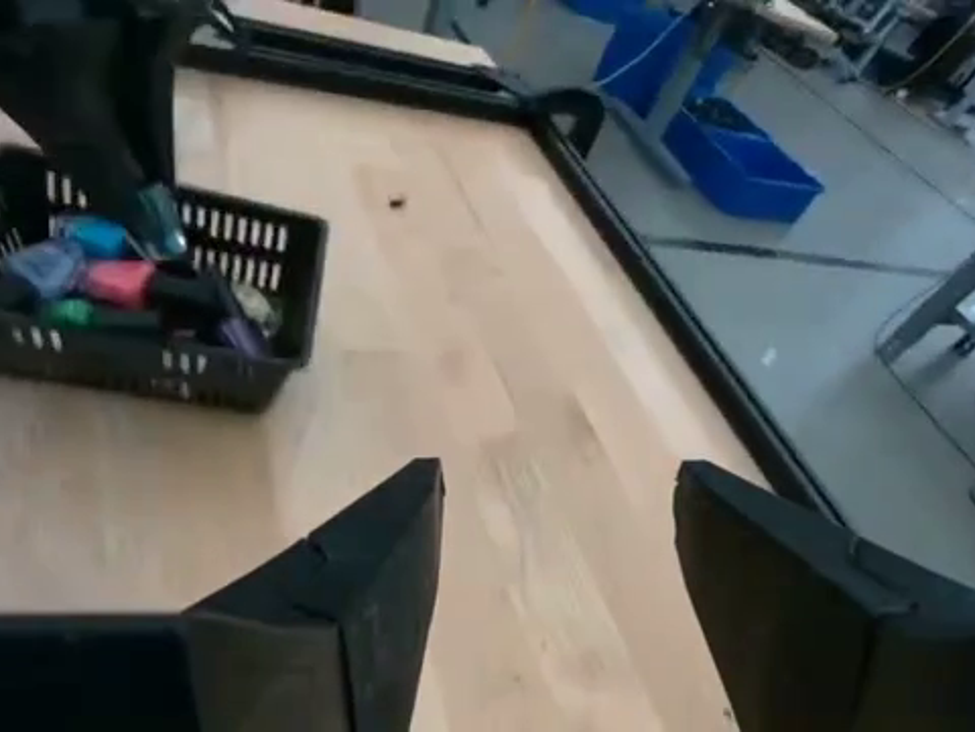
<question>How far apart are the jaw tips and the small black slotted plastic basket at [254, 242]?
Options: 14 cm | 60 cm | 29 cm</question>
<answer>29 cm</answer>
